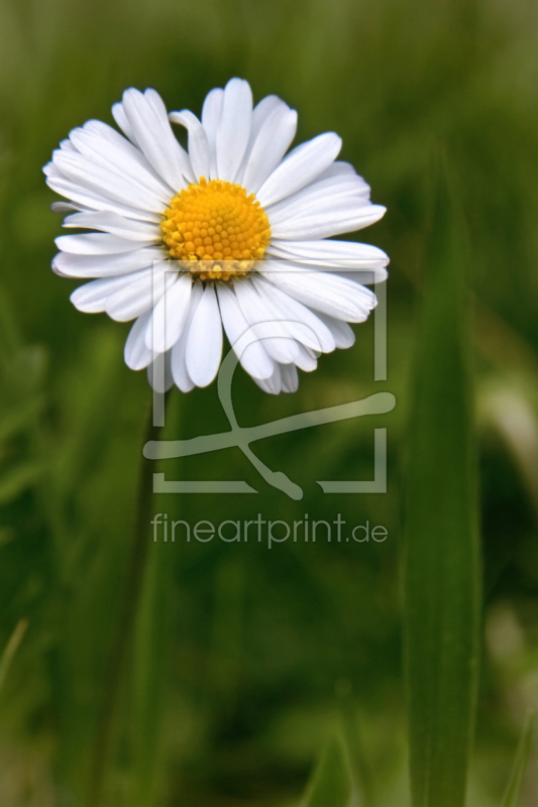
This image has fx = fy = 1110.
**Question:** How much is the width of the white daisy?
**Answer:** 0.025 m

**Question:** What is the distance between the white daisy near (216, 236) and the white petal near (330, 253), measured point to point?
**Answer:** 0.008 m

